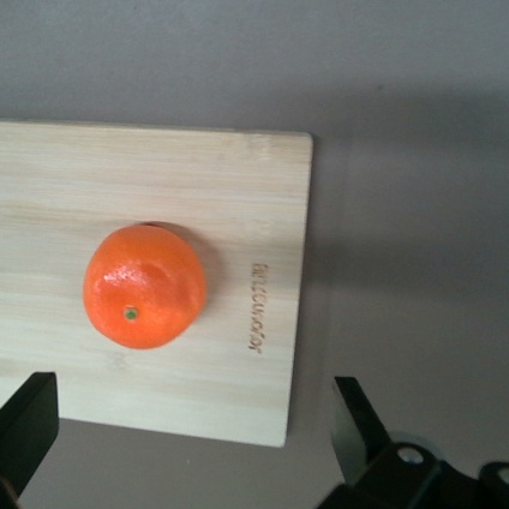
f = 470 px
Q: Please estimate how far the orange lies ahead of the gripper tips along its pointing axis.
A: roughly 10.2 cm
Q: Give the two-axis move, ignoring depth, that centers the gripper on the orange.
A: left: 3.5 cm, up: 1.9 cm
